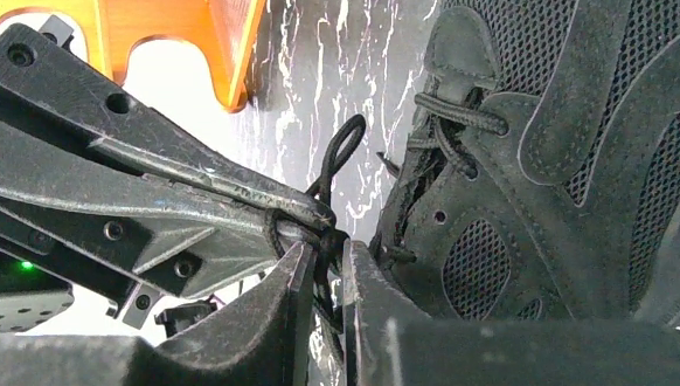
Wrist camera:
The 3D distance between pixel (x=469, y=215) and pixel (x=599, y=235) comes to 3cm.
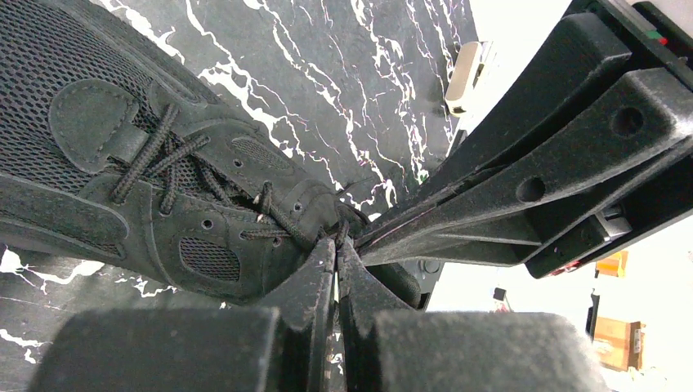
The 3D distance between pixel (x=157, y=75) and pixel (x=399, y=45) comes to 31cm.
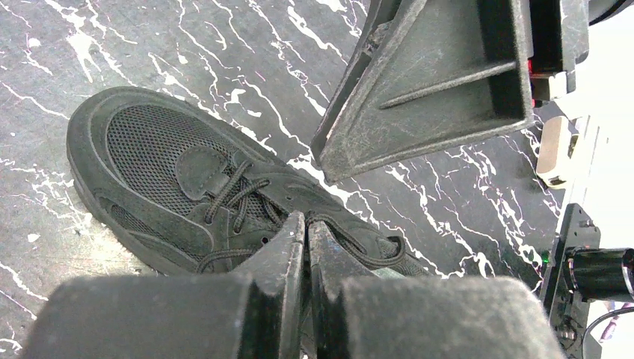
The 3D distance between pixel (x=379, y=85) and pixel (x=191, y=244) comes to 12cm.
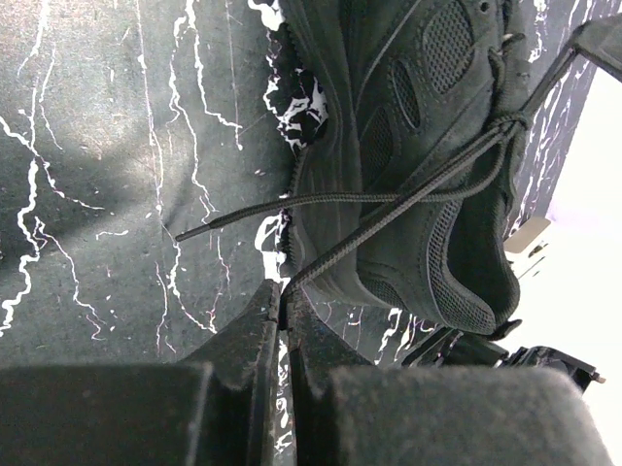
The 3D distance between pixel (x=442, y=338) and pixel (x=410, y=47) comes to 41cm.
